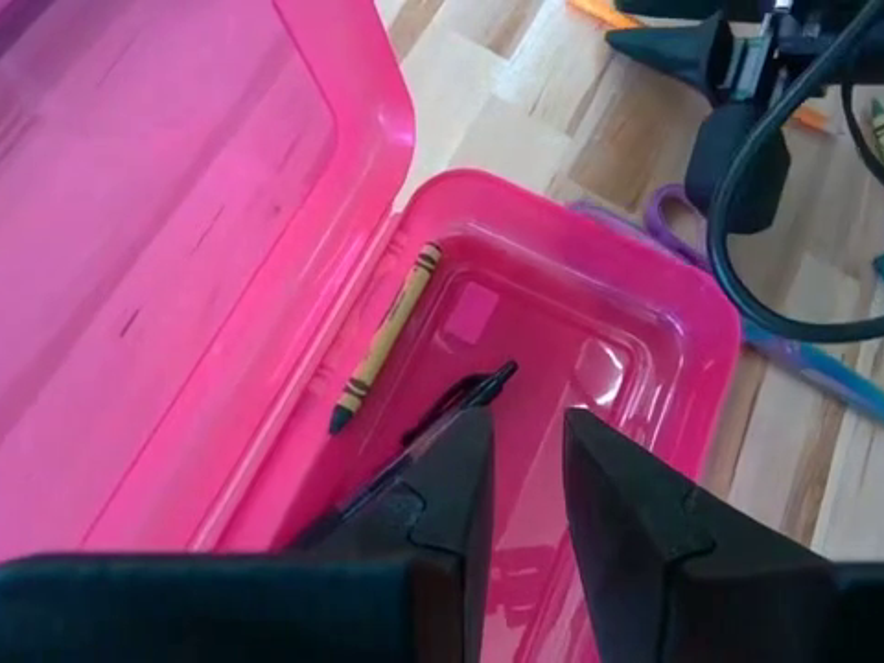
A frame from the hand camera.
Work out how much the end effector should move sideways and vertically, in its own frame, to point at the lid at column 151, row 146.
left: 15.4 cm, then up: 4.6 cm

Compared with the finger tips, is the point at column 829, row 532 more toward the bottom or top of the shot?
bottom

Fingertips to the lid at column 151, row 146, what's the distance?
about 23.6 cm

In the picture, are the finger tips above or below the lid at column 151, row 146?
below

